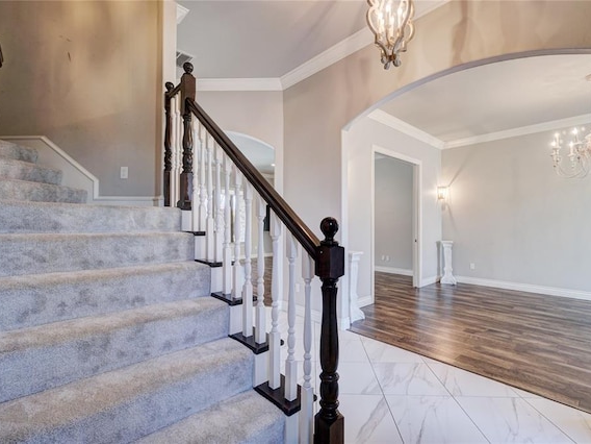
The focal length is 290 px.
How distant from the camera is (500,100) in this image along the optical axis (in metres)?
3.96

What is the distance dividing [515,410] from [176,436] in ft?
6.69

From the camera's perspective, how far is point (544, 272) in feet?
15.9

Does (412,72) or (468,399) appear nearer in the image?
(468,399)

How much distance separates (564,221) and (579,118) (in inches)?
64.1

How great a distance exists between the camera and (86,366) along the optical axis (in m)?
1.19

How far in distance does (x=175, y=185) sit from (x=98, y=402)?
167cm

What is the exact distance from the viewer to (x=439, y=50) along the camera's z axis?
2359 millimetres

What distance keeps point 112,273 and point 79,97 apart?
7.62 feet

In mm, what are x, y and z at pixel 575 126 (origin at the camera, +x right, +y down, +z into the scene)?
(4474, -1518, 4582)

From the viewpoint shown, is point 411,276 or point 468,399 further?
point 411,276

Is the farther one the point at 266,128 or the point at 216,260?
the point at 266,128

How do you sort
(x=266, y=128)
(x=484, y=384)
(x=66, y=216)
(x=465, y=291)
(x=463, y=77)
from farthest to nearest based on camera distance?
(x=465, y=291) → (x=266, y=128) → (x=463, y=77) → (x=484, y=384) → (x=66, y=216)

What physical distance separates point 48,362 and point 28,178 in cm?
190

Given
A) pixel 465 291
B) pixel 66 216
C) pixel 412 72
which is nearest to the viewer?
pixel 66 216

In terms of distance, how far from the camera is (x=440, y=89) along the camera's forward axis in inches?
143

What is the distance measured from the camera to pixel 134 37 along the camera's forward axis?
2.97 metres

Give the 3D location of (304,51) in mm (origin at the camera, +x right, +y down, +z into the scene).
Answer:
(104, -1951, 3375)

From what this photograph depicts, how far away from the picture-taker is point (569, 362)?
247cm

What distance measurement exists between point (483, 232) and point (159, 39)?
232 inches

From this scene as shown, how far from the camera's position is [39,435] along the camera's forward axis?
2.97 feet

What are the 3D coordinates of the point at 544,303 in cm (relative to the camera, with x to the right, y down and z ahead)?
(371, 121, 428)

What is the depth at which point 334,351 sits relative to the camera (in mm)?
1209
